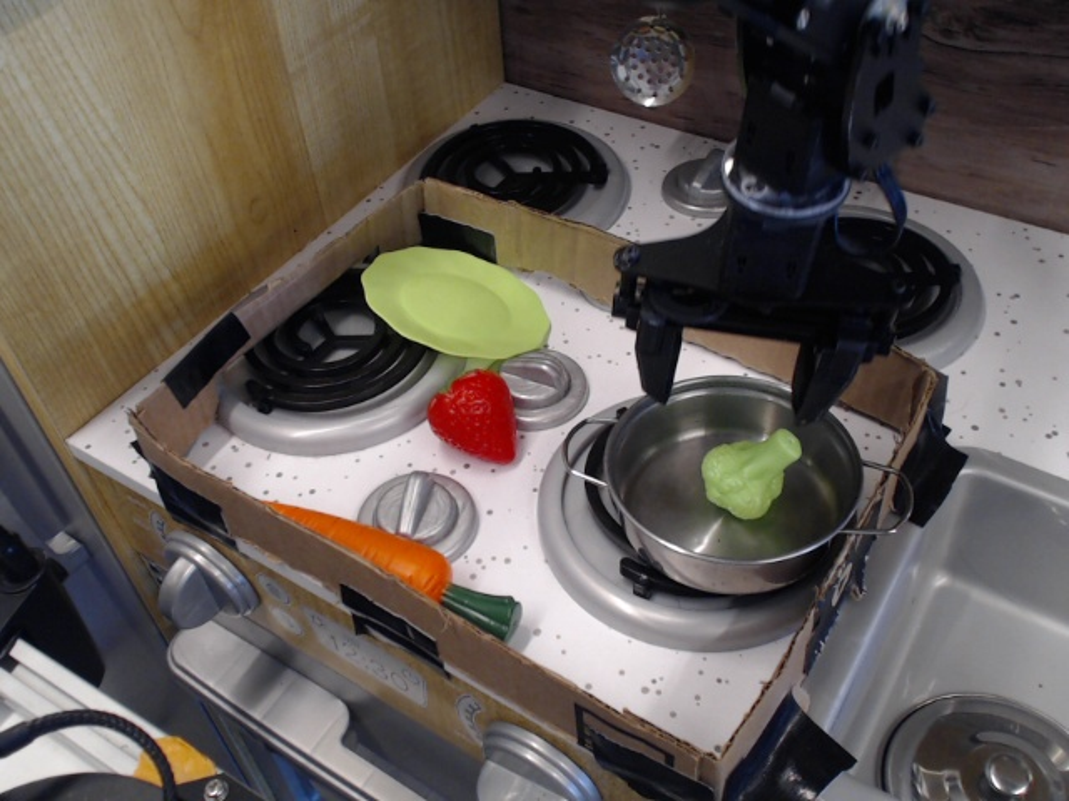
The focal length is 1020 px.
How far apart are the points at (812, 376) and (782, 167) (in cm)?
9.5
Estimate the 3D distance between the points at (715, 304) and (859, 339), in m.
0.05
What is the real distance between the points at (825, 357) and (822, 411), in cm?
3.2
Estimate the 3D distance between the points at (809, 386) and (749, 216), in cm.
8.4
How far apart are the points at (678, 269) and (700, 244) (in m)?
0.01
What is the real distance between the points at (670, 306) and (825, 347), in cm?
5.6
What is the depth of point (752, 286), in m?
0.34
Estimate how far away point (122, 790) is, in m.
0.27
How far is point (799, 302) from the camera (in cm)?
34.6
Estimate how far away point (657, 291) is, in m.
0.36
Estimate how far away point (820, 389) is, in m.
0.37
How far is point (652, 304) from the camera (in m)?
0.36
